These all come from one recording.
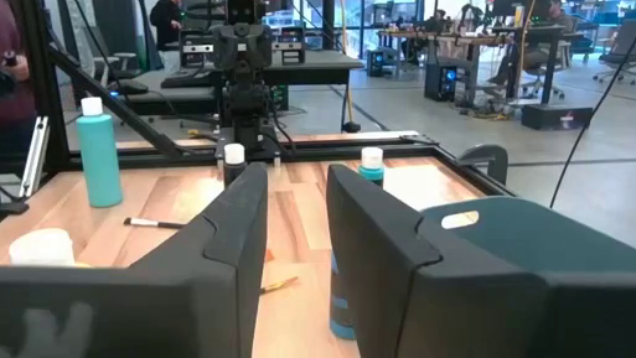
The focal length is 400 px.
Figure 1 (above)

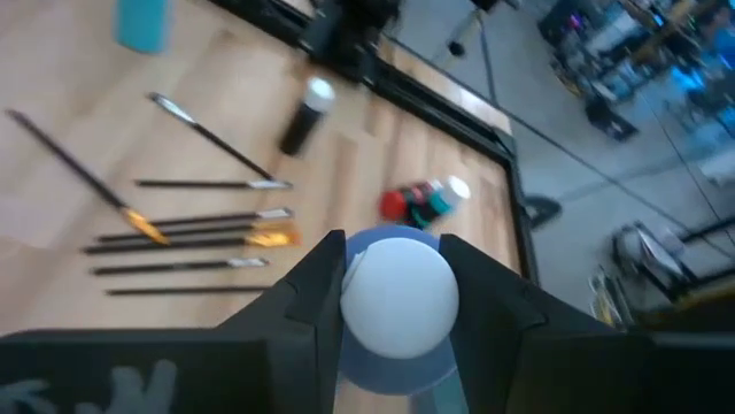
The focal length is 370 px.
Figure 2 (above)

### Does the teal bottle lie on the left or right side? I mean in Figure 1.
left

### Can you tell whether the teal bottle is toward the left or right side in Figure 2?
left

